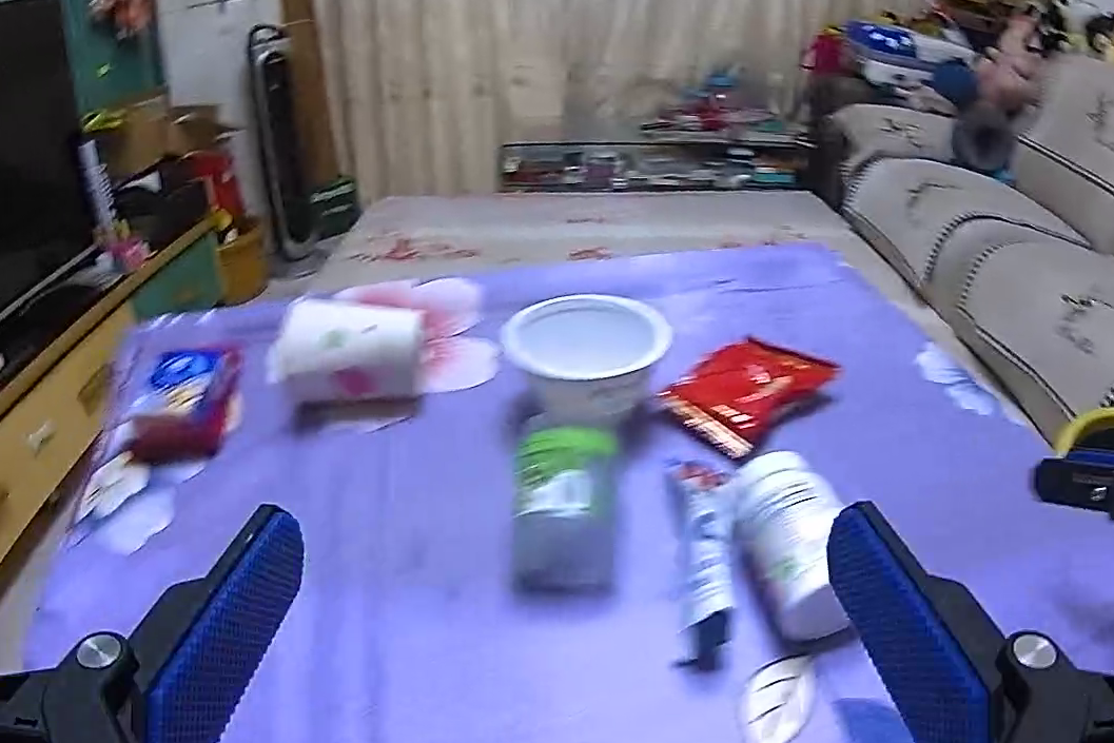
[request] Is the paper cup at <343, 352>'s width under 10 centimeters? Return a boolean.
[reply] true
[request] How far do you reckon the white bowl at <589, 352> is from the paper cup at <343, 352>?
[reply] about 15.2 centimeters
